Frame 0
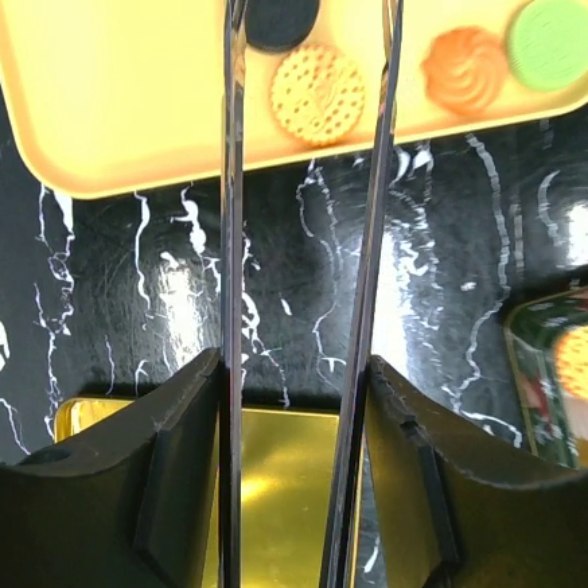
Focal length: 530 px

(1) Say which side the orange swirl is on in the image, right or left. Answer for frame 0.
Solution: Right.
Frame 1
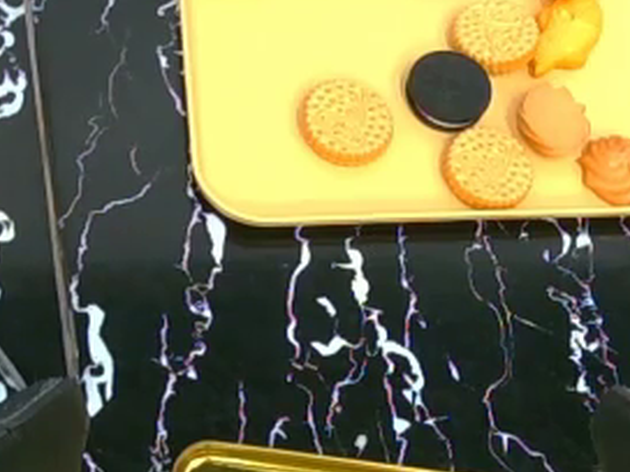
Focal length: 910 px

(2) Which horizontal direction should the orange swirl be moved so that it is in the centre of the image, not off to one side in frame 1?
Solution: Left.
